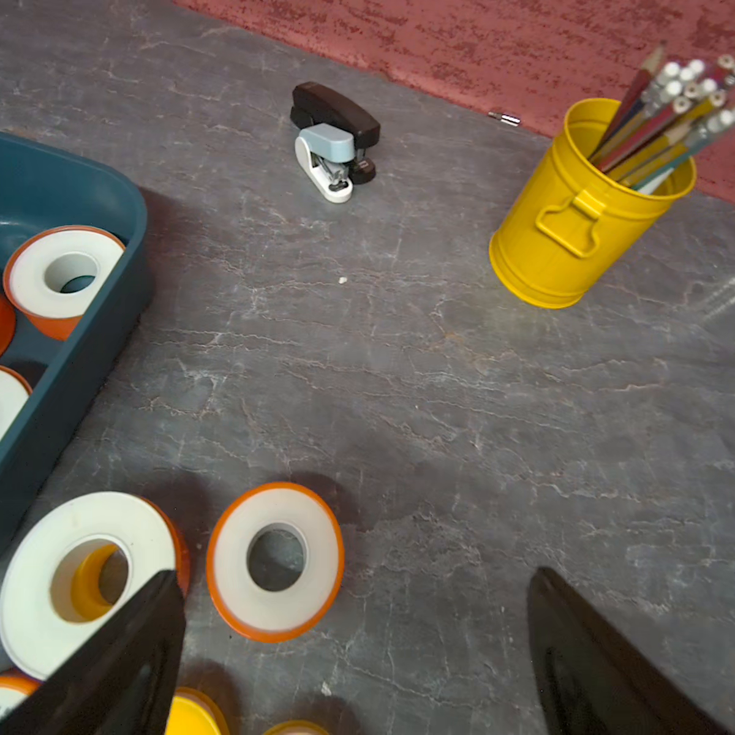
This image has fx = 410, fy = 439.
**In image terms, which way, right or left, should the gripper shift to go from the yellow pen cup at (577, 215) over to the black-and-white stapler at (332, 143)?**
left

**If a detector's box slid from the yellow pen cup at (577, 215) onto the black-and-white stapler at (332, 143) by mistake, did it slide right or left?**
left

